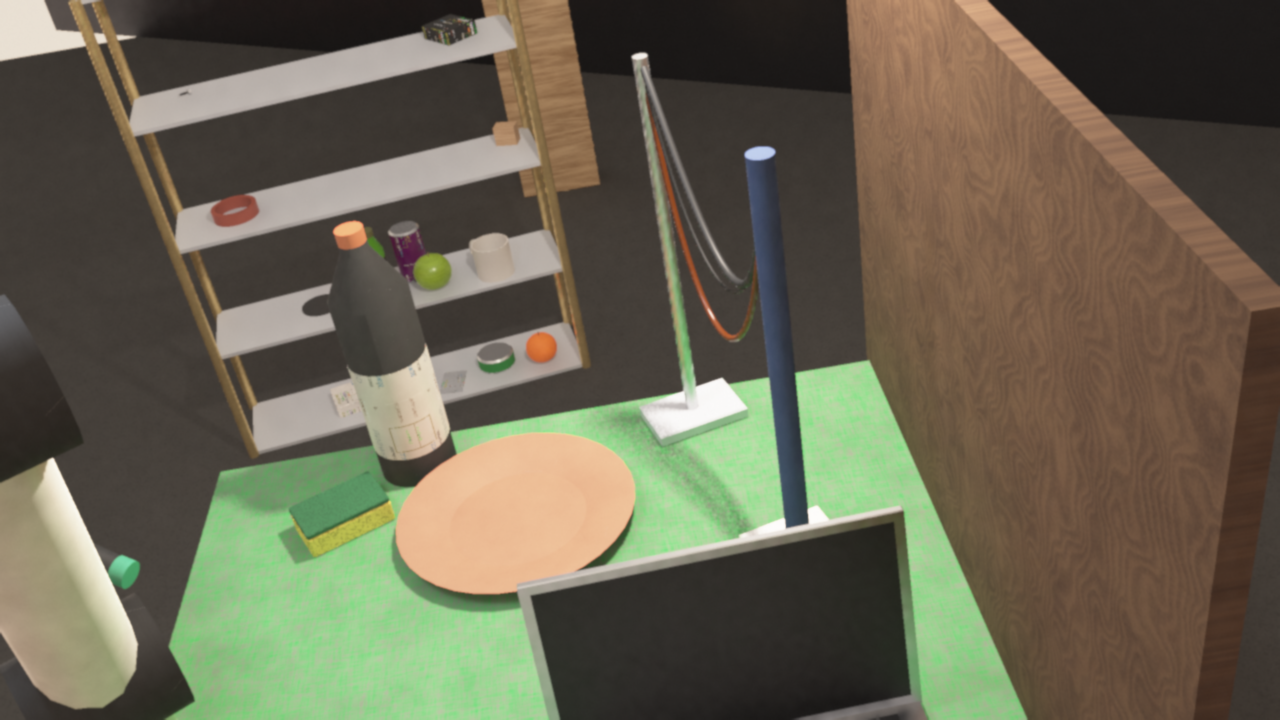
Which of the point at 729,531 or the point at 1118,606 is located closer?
the point at 1118,606

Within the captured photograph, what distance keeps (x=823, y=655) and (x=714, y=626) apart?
0.10m

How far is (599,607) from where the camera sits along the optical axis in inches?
40.01

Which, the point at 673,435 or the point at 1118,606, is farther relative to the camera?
the point at 673,435

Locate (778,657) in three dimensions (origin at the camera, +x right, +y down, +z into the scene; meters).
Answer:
(0.114, 0.245, 1.054)

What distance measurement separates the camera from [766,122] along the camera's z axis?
3873 mm

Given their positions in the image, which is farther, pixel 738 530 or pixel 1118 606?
pixel 738 530

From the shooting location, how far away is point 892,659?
1.07m

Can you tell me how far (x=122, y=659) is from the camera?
932 millimetres

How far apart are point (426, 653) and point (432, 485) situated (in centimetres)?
24.1

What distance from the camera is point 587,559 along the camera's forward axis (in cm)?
128.6

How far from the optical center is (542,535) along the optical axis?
1.35 metres

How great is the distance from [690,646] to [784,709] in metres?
0.11

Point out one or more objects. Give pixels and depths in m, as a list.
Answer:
- sponge [341, 513]: 1.383 m
- plate [515, 512]: 1.386 m

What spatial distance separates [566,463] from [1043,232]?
2.406 ft

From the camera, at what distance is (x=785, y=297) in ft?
3.59

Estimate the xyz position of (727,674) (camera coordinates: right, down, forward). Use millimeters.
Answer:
(72, 259, 1055)

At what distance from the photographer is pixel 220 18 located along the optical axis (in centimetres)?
522.9
